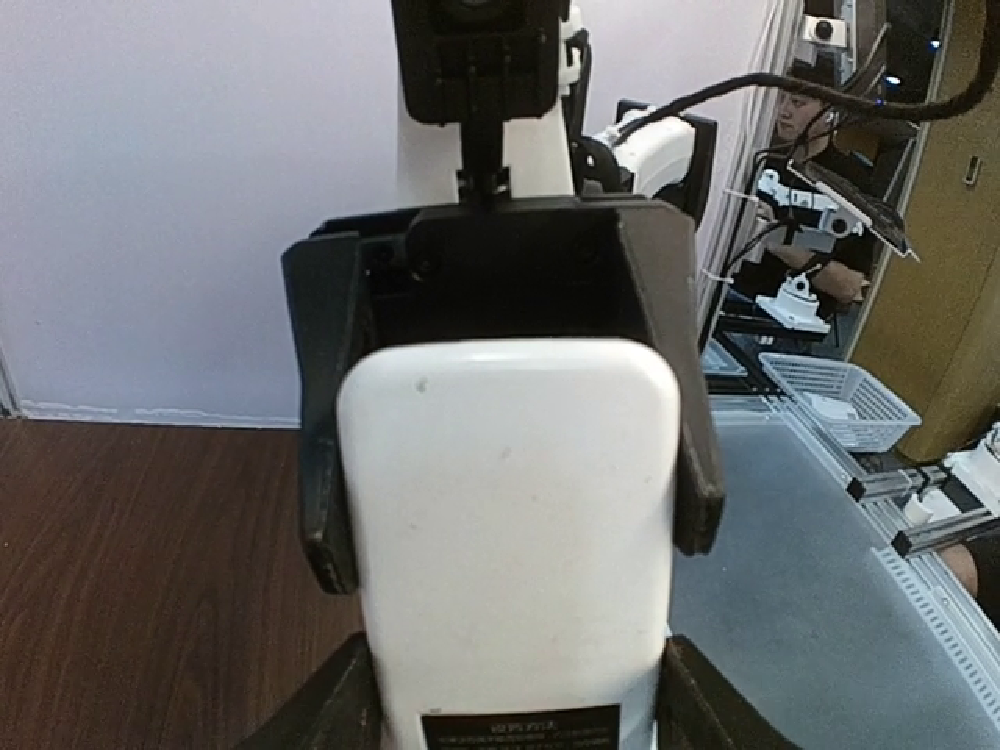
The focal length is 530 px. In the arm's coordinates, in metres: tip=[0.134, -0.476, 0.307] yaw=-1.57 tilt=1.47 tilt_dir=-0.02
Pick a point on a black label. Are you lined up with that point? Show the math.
Black label: pixel (585, 727)
Going straight down, the gripper lands at: (519, 662)
Error right in the image: about 0.011 m
Error up in the image: about -0.016 m
Image right, in the arm's axes = (cos(yaw), sin(yaw)) = (cos(-1.57), sin(-1.57)) = (0.001, -1.000)
Image up, in the arm's axes = (-sin(yaw), cos(yaw)) = (1.000, 0.001)
Move = error right * image right + error up * image up = 0.011 * (0.001, -1.000) + (-0.016) * (1.000, 0.001) = (-0.016, -0.011) m
New position = tip + move = (0.134, -0.476) + (-0.016, -0.011) = (0.118, -0.487) m
Distance to move = sqrt((-0.016)^2 + (-0.011)^2) = 0.019 m
Lined up (within 0.02 m)? 0.019 < 0.02, so yes
